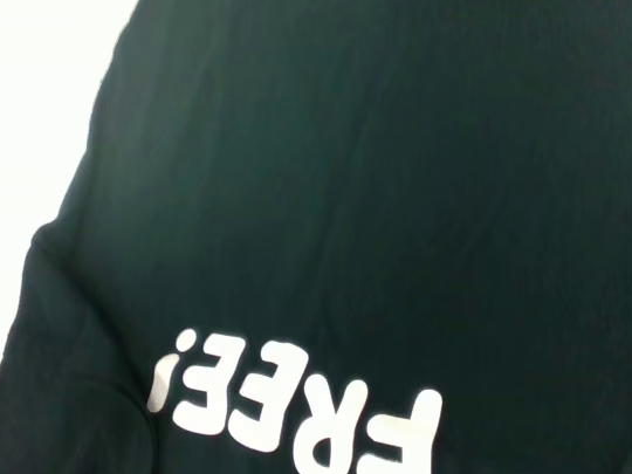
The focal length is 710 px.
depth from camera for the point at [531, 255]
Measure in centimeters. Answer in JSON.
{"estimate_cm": 30.8}

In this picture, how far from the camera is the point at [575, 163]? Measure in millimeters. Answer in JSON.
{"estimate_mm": 316}

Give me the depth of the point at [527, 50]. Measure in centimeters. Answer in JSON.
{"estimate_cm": 35.7}

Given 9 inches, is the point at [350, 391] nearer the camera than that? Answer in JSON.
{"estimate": false}

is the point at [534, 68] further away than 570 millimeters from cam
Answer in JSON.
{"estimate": false}

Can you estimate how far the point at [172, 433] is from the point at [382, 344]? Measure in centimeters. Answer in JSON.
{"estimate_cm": 12.7}

